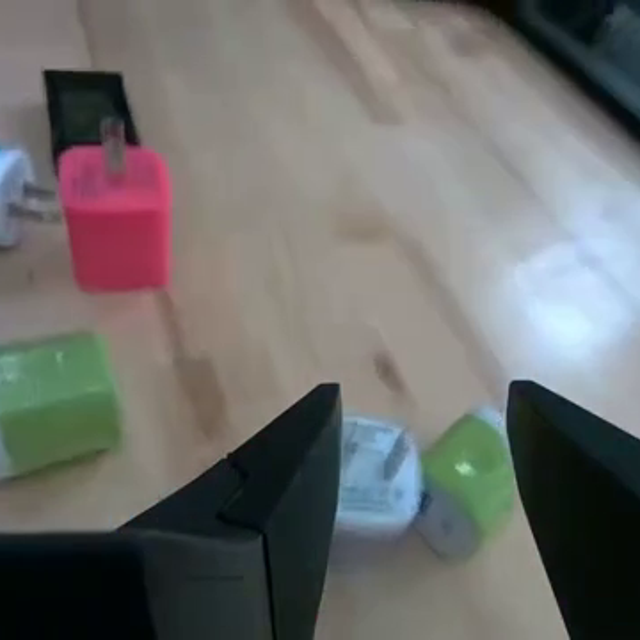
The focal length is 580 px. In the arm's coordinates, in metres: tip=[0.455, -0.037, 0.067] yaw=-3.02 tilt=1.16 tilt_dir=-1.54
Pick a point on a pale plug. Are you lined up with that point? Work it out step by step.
Pale plug: pixel (372, 480)
Spot straight below the gripper: (390, 522)
Offset right in the image ~ -0.005 m
Offset up in the image ~ 0.009 m
Image right, in the arm's axes = (cos(yaw), sin(yaw)) = (cos(-3.02), sin(-3.02)) = (-0.993, -0.121)
Image up, in the arm's axes = (-sin(yaw), cos(yaw)) = (0.121, -0.993)
Move = offset right * image right + offset up * image up = -0.005 * (-0.993, -0.121) + 0.009 * (0.121, -0.993) = (0.006, -0.008) m
Target = tip + move = (0.455, -0.037) + (0.006, -0.008) = (0.461, -0.045) m
Distance to move = sqrt(0.006**2 + (-0.008)**2) = 0.010 m
Lined up (within 0.02 m)? 0.010 < 0.02, so yes
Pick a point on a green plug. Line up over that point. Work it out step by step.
Green plug: pixel (466, 470)
Spot straight below the gripper: (390, 522)
Offset right in the image ~ 0.023 m
Offset up in the image ~ 0.019 m
Image right, in the arm's axes = (cos(yaw), sin(yaw)) = (cos(-3.02), sin(-3.02)) = (-0.993, -0.121)
Image up, in the arm's axes = (-sin(yaw), cos(yaw)) = (0.121, -0.993)
Move = offset right * image right + offset up * image up = 0.023 * (-0.993, -0.121) + 0.019 * (0.121, -0.993) = (-0.021, -0.022) m
Target = tip + move = (0.455, -0.037) + (-0.021, -0.022) = (0.434, -0.059) m
Distance to move = sqrt((-0.021)**2 + (-0.022)**2) = 0.030 m
Lined up before the move (within 0.02 m)? 0.030 >= 0.02, so no
